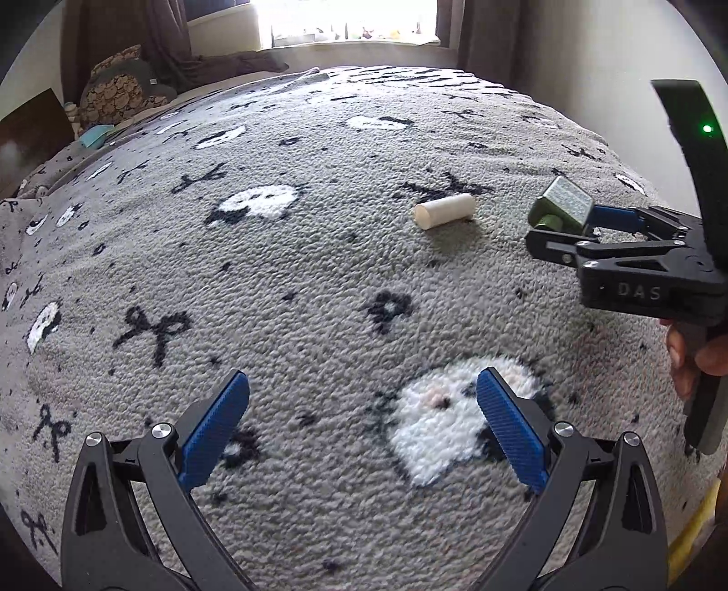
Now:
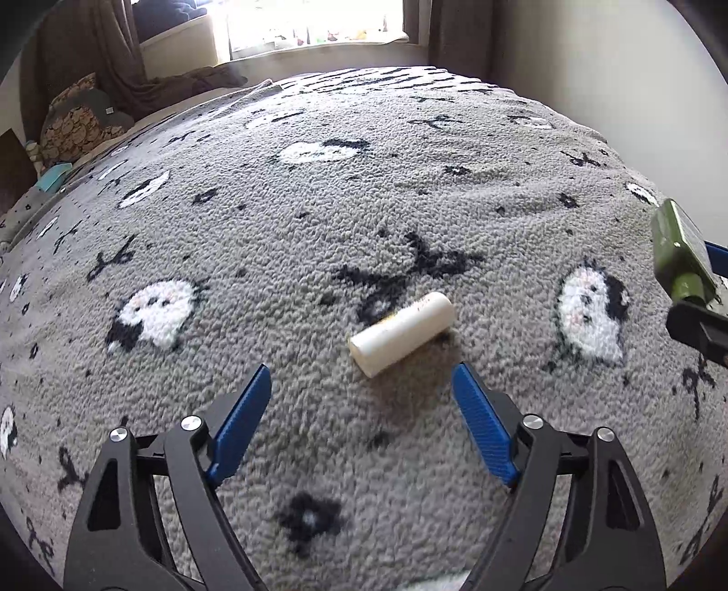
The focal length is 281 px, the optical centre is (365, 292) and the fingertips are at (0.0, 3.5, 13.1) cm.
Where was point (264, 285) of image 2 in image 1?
[353, 186]
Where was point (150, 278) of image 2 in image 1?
[249, 185]
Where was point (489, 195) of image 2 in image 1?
[499, 161]
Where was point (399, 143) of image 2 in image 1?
[436, 124]
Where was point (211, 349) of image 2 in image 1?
[316, 216]
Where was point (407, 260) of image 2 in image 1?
[445, 183]
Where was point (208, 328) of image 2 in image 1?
[312, 205]
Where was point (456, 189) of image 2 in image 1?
[476, 155]
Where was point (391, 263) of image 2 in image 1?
[435, 184]
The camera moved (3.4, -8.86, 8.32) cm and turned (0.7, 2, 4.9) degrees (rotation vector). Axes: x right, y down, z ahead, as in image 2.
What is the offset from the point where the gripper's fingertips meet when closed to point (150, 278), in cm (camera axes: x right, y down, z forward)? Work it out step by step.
In image 1: (249, 185)
Lens distortion: too large to triangulate
Estimated depth ≈ 17.8 cm
Right of the camera ≈ -17.3 cm
Down from the camera ≈ -1.1 cm
Offset = (right, down, depth) - fingertips = (-17.3, -1.1, 17.8) - (0.0, 3.5, 13.1) = (-17.3, -4.6, 4.7) cm
Between the fingers? no
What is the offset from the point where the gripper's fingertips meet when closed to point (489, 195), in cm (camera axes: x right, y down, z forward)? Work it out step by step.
In image 1: (499, 161)
Lens distortion: too large to triangulate
Estimated depth ≈ 21.6 cm
Right of the camera ≈ 10.8 cm
Down from the camera ≈ -8.4 cm
Offset = (right, down, depth) - fingertips = (10.8, -8.4, 21.6) - (0.0, 3.5, 13.1) = (10.8, -11.9, 8.5) cm
Between the fingers? no
